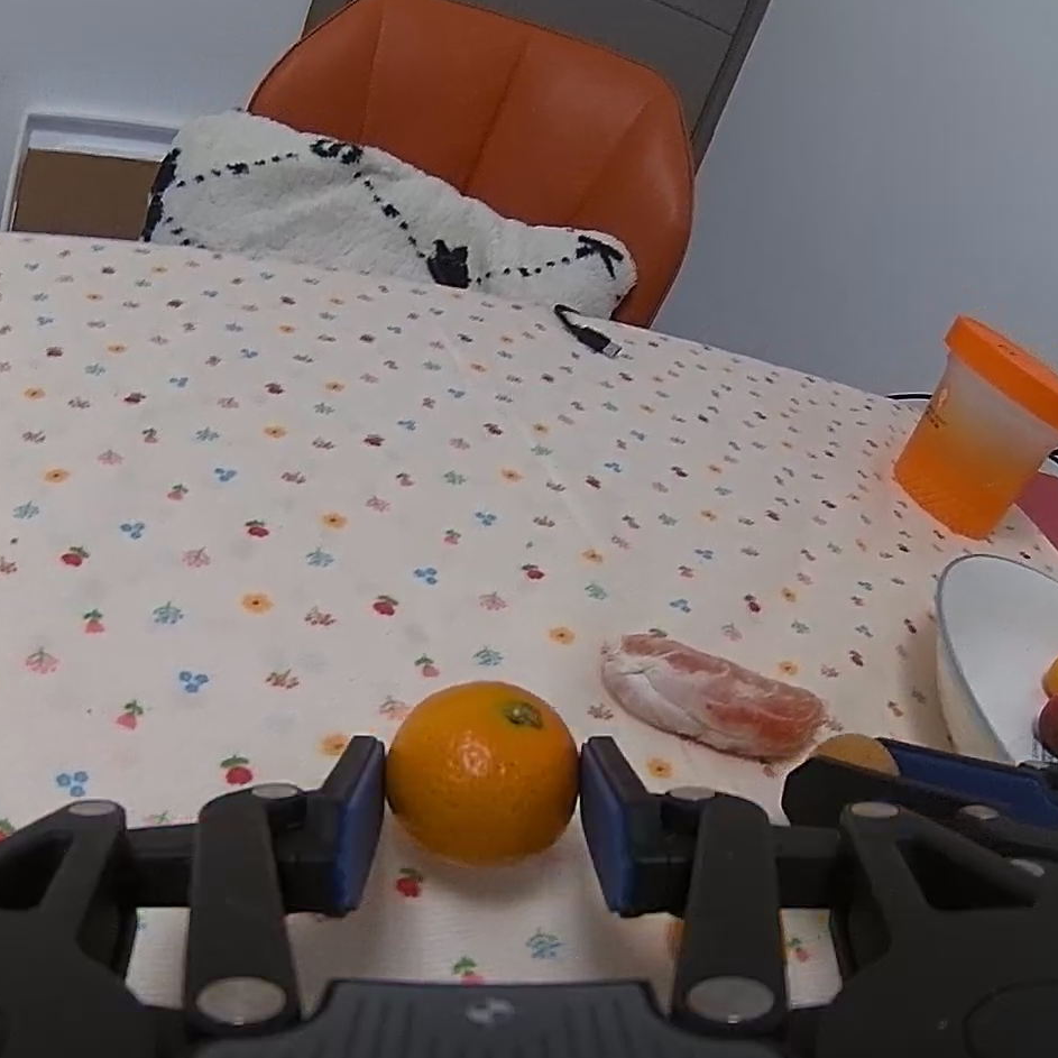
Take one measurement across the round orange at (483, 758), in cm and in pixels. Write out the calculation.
Physical span: about 3.4 cm
Opposite edges: (483, 682), (483, 866)
Apparent span = 866 - 682 = 184 px
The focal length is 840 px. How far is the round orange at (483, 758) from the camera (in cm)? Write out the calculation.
Depth = focal length * physical span / apparent span = 840 * 3.4 / 184 = 15.5 cm
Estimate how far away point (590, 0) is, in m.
1.381
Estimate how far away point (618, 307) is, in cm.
80.5
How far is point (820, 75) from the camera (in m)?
1.311
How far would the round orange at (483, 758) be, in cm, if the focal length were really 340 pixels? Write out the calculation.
Depth = focal length * physical span / apparent span = 340 * 3.4 / 184 = 6.3 cm
